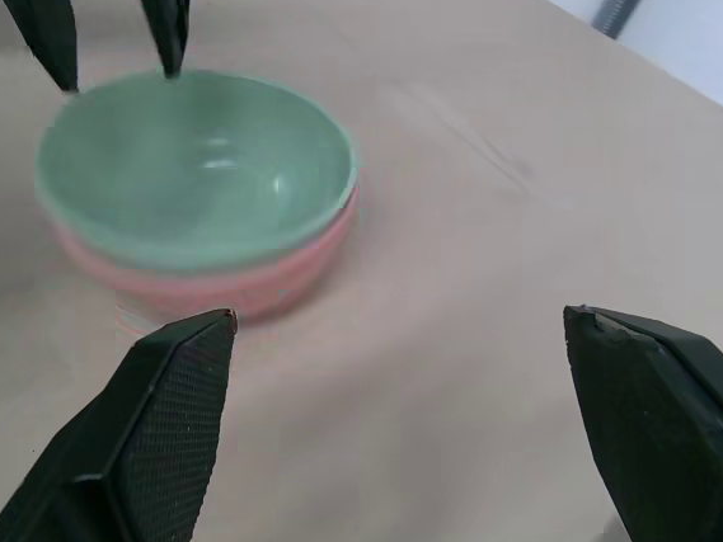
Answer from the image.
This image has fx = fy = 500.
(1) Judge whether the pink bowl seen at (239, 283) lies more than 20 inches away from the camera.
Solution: No.
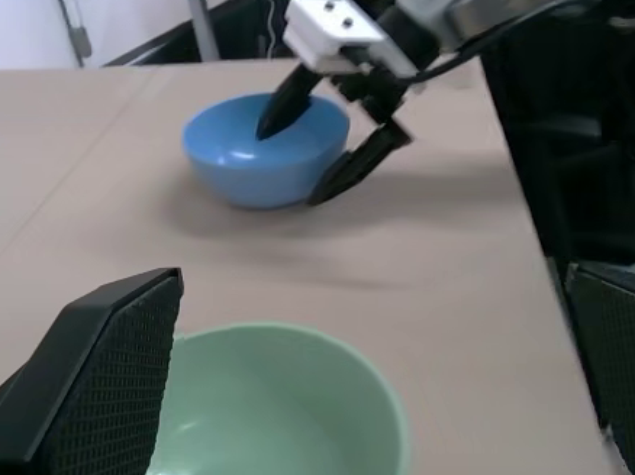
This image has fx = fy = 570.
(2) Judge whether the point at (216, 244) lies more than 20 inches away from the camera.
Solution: No.
